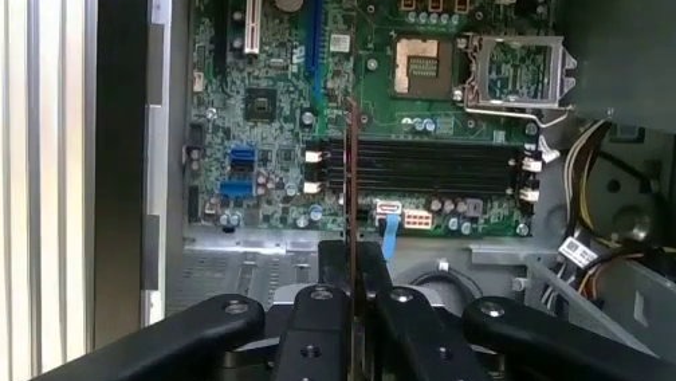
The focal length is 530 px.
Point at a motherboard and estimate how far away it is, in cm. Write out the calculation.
Pixel: (411, 19)
Edges: (192, 48), (555, 63)
Span in the image = sqrt((555 - 192)**2 + (63 - 48)**2) = 363 px
Real span ~ 24.3 cm
Distance from the camera = focal length * real span / span in the image = 530 * 24.3 / 363 = 35.5 cm
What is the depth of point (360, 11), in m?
0.363
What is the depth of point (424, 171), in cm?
36.9
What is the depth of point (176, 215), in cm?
35.1
